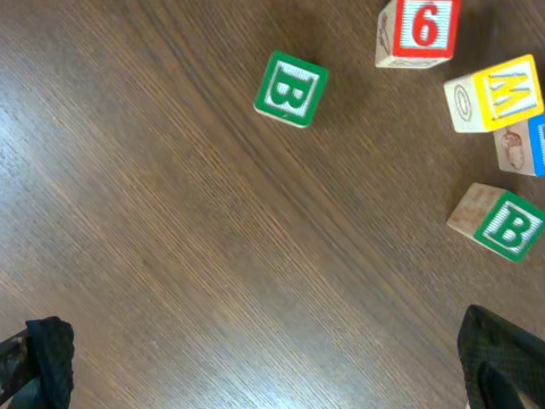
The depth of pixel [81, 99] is 21.8 cm.
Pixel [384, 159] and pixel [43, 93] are 21.1 cm apart.
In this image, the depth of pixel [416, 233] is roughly 23.2 cm.
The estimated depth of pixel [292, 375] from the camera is 25.1 cm.
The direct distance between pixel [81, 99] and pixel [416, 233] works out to 22.1 cm.
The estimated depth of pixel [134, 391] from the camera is 25.5 cm.
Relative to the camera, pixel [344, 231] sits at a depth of 23.2 cm.
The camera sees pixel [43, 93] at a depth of 21.7 cm.
